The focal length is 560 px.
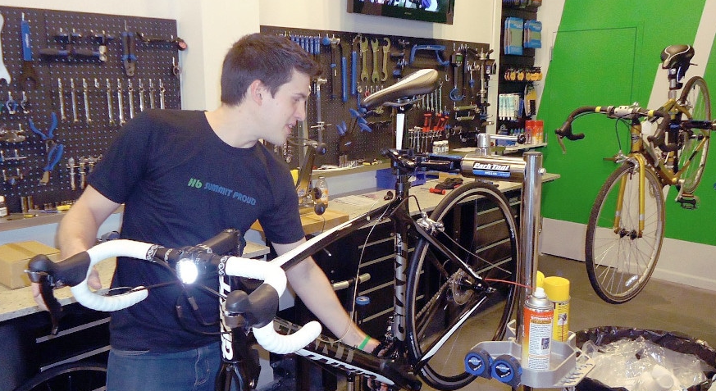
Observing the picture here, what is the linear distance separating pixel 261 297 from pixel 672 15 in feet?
15.0

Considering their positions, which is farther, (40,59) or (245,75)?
(40,59)

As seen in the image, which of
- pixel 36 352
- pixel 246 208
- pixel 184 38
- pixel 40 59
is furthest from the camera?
pixel 184 38

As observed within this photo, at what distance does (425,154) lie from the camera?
5.84ft

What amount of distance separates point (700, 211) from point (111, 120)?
4183 mm

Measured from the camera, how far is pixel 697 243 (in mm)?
4351

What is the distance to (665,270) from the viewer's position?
14.9 feet

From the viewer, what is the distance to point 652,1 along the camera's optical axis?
14.4 feet

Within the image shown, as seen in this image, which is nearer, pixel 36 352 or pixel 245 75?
pixel 245 75

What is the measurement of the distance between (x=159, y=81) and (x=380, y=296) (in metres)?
1.56

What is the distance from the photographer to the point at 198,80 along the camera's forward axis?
269 cm

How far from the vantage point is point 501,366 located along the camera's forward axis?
1.13 metres

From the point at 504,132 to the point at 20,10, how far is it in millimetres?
3783

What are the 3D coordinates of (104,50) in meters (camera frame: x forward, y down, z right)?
(2.46, -0.64, -1.13)

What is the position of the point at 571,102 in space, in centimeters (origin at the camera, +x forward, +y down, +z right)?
(489, -81, 186)

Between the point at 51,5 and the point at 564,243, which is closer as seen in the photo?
the point at 51,5

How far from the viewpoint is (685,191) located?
12.3 ft

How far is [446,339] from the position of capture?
2023 millimetres

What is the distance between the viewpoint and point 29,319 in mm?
1760

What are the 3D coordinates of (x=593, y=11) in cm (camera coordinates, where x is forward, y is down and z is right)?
(468, -153, 196)

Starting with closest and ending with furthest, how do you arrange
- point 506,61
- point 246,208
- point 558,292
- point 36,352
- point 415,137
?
point 558,292 < point 246,208 < point 36,352 < point 415,137 < point 506,61

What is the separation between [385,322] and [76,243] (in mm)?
1995

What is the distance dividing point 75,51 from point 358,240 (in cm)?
153
